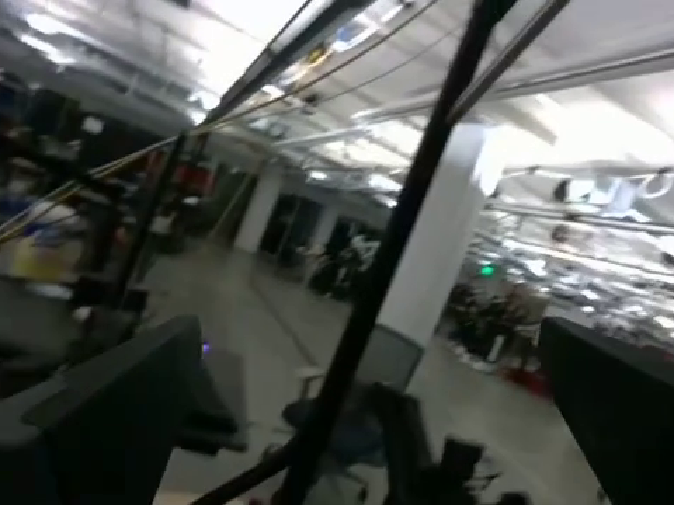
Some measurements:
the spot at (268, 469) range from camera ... 0.729 meters
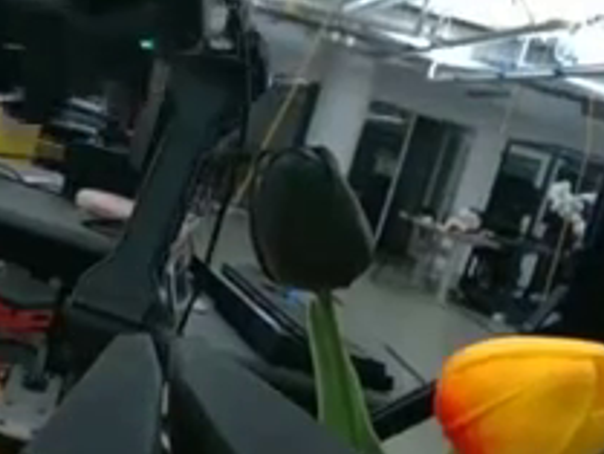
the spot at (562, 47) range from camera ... 4.413 meters
